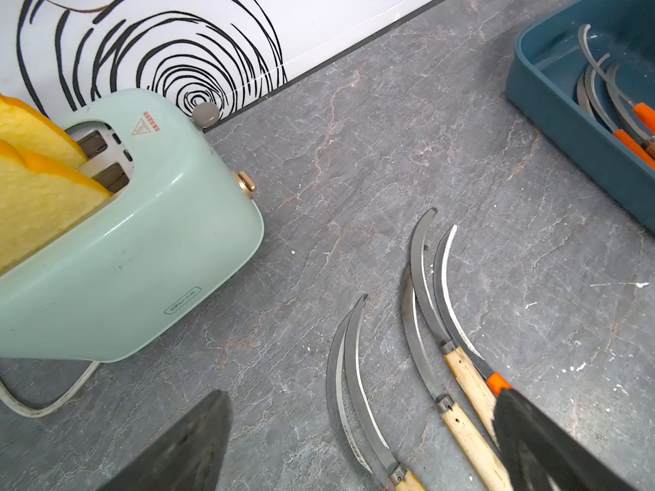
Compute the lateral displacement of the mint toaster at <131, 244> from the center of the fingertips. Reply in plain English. Taken left-right from the claw, the mint toaster at <131, 244> is located 17.5 cm left.
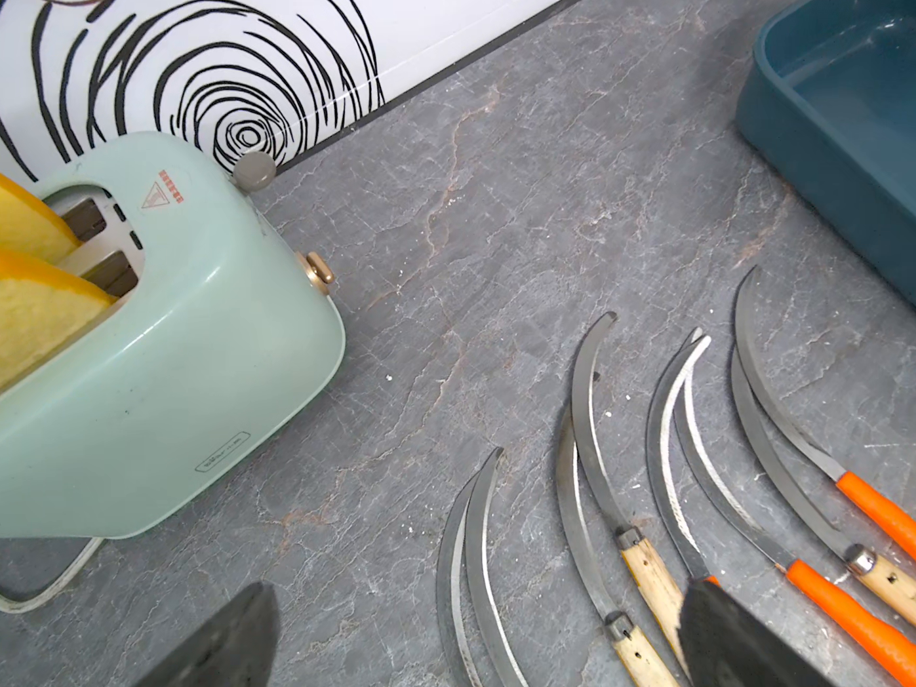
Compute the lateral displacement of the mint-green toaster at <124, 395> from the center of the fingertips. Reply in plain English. Taken left-right from the claw, the mint-green toaster at <124, 395> is located 17.5 cm left.
